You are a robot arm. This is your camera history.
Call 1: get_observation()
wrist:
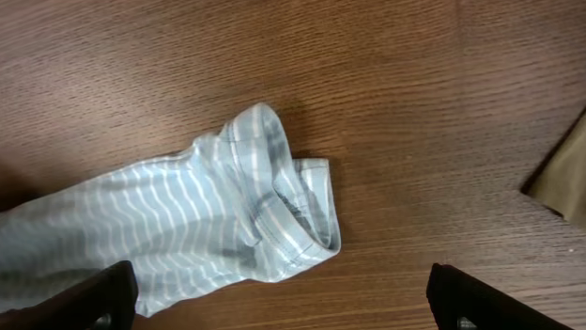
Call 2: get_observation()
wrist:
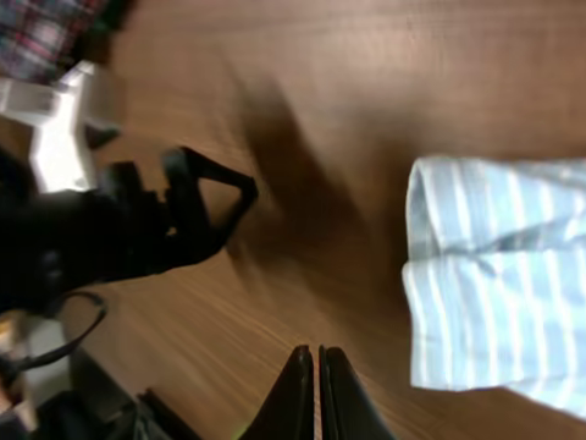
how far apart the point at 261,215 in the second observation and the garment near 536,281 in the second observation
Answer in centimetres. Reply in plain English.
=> Close to 20.7 centimetres.
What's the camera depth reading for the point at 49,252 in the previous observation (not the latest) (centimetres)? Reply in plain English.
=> 23.3 centimetres.
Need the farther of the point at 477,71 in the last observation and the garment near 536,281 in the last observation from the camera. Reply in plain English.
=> That would be the point at 477,71 in the last observation.
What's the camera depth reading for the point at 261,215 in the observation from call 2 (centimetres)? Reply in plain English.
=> 32.0 centimetres or so.
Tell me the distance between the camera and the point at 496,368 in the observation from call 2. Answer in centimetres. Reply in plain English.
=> Approximately 17.6 centimetres.
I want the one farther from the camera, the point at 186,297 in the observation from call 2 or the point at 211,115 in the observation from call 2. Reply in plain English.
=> The point at 186,297 in the observation from call 2, I'd say.
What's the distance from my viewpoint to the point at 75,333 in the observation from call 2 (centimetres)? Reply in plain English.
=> About 72.8 centimetres from the camera.
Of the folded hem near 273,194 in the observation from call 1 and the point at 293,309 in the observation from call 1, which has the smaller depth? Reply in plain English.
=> The closer one is the folded hem near 273,194 in the observation from call 1.
